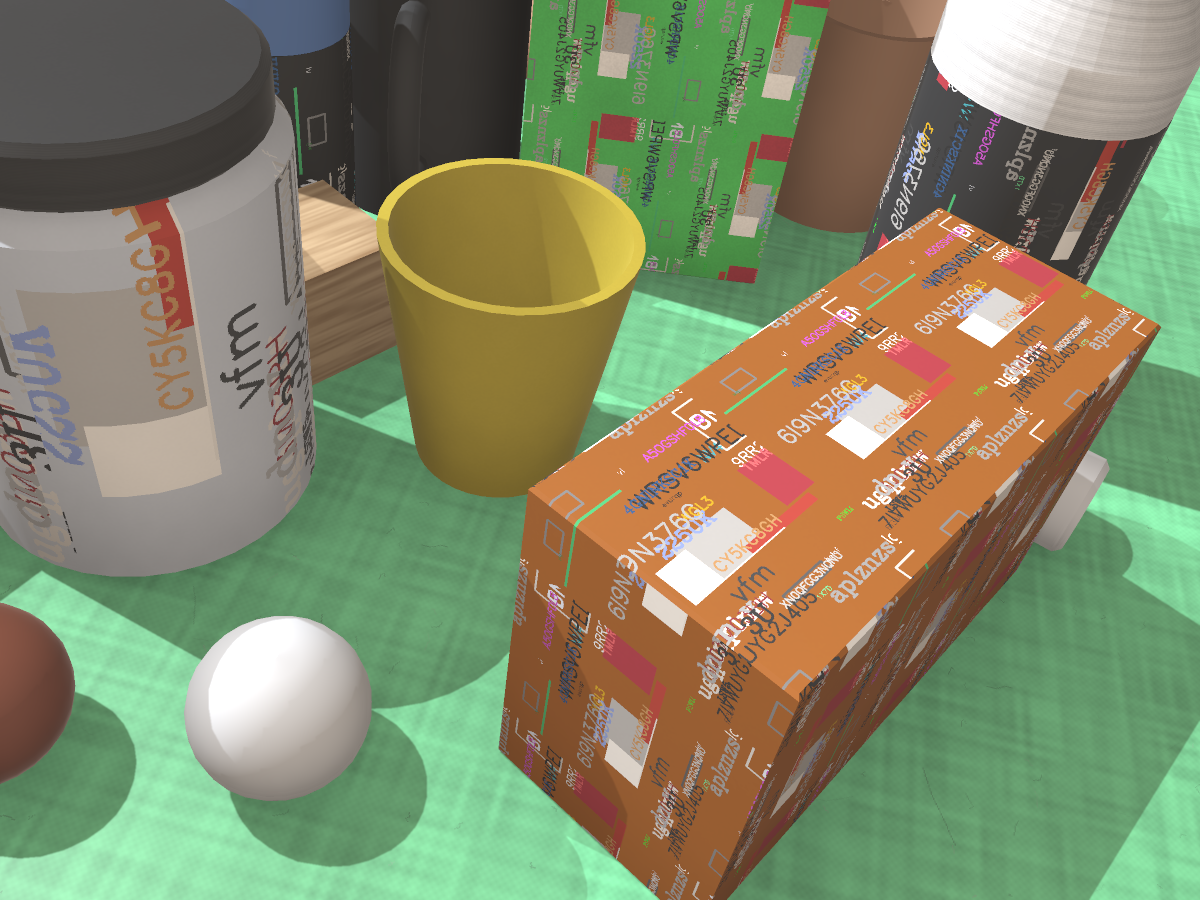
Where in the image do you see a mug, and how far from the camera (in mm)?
[452,91], 389 mm

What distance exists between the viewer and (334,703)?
0.796 feet

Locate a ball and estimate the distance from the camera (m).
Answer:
(278, 708), 0.236 m

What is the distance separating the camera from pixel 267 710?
0.24 meters

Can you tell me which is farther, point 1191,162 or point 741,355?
point 1191,162

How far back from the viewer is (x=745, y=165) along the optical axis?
388 mm

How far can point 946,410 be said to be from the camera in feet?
0.79

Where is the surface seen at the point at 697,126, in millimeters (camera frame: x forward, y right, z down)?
(378, 32, -106)

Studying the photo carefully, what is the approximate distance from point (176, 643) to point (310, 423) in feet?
0.22

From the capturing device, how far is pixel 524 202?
0.33m

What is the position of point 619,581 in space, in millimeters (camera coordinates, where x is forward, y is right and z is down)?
(205, 3, 23)

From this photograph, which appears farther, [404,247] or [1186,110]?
[1186,110]

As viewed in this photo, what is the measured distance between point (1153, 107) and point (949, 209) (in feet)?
0.19

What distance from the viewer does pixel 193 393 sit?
10.18 inches

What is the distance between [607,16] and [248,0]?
105 mm

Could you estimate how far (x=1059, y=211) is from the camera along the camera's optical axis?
319 millimetres

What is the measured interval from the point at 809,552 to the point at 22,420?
173 mm

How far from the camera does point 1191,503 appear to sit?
14.50 inches
